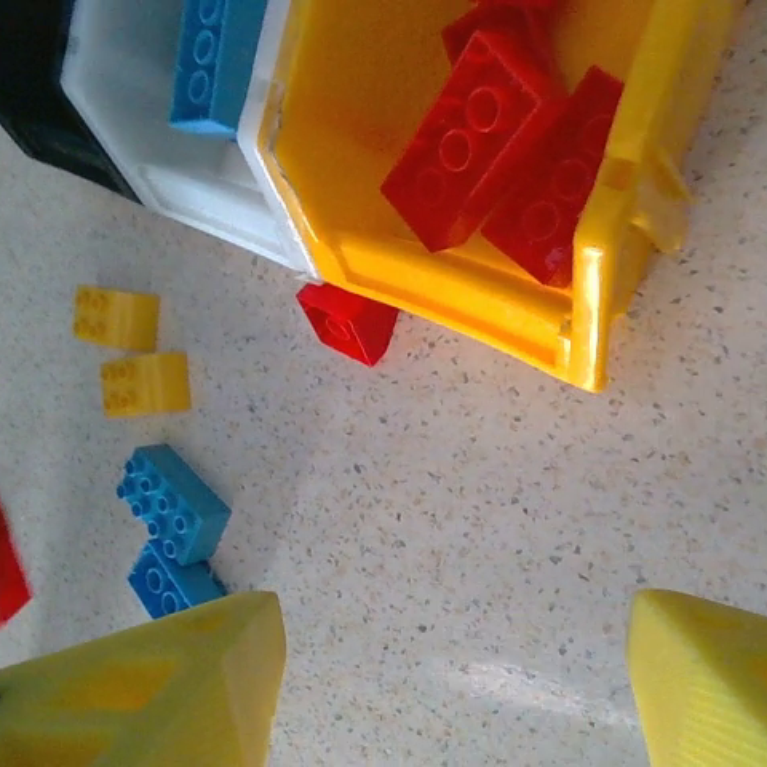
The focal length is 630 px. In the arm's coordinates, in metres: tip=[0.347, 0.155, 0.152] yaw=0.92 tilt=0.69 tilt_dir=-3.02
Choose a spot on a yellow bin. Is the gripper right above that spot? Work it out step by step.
Yellow bin: pixel (347, 178)
Spot straight below the gripper: (658, 493)
Offset right in the image ≈ -0.094 m
Offset up in the image ≈ 0.112 m
Image right, in the arm's axes = (cos(yaw), sin(yaw)) = (cos(0.92), sin(0.92)) = (0.606, 0.796)
Image up, in the arm's axes = (-sin(yaw), cos(yaw)) = (-0.796, 0.606)
Move = offset right · image right + offset up · image up = -0.094 · (0.606, 0.796) + 0.112 · (-0.796, 0.606) = (-0.146, -0.007) m
Goal = tip + move = (0.347, 0.155) + (-0.146, -0.007) = (0.201, 0.148) m
Distance to move = √((-0.146)² + (-0.007)²) = 0.146 m
Lined up (within 0.02 m)? 0.146 ≥ 0.02, so no
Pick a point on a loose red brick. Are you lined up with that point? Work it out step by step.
Loose red brick: pixel (347, 323)
Spot straight below the gripper: (658, 493)
Offset right in the image ≈ -0.118 m
Offset up in the image ≈ 0.065 m
Image right, in the arm's axes = (cos(yaw), sin(yaw)) = (cos(0.92), sin(0.92)) = (0.606, 0.796)
Image up, in the arm's axes = (-sin(yaw), cos(yaw)) = (-0.796, 0.606)
Move = offset right · image right + offset up · image up = -0.118 · (0.606, 0.796) + 0.065 · (-0.796, 0.606) = (-0.123, -0.055) m
Goal = tip + move = (0.347, 0.155) + (-0.123, -0.055) = (0.224, 0.100) m
Distance to move = √((-0.123)² + (-0.055)²) = 0.135 m
Lined up (within 0.02 m)? 0.135 ≥ 0.02, so no
